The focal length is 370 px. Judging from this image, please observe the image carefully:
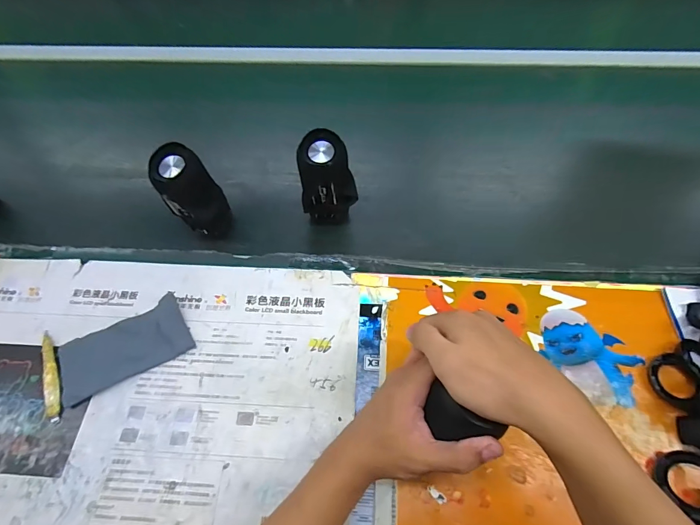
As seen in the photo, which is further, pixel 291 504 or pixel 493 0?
pixel 493 0

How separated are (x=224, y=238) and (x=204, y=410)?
0.254 metres

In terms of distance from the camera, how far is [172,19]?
1.247 metres

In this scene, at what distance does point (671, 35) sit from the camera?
132.3 cm

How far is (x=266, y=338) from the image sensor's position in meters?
0.482

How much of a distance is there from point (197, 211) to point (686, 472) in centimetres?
65.9

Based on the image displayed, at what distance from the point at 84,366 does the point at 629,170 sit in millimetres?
1082

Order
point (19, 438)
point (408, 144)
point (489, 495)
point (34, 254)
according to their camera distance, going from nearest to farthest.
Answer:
point (489, 495)
point (19, 438)
point (34, 254)
point (408, 144)

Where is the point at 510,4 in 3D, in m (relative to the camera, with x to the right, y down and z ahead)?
(0.557, -0.895, 1.285)

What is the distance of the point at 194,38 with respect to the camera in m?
1.283

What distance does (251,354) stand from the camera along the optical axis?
1.547 feet

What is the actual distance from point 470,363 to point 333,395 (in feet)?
0.703

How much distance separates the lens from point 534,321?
483mm

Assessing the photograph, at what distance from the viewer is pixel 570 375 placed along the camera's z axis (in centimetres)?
44.6

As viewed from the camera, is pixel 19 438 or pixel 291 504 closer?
pixel 291 504

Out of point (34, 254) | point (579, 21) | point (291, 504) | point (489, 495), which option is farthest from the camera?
point (579, 21)

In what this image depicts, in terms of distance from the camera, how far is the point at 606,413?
1.415ft

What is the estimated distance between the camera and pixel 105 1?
1188mm

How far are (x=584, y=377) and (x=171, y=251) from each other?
574 millimetres

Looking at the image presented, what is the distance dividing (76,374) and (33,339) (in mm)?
77

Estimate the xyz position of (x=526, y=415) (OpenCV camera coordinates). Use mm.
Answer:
(124, 108, 261)

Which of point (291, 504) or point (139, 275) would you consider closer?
point (291, 504)

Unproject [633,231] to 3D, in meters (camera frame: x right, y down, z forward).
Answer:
(0.540, -0.059, 0.705)
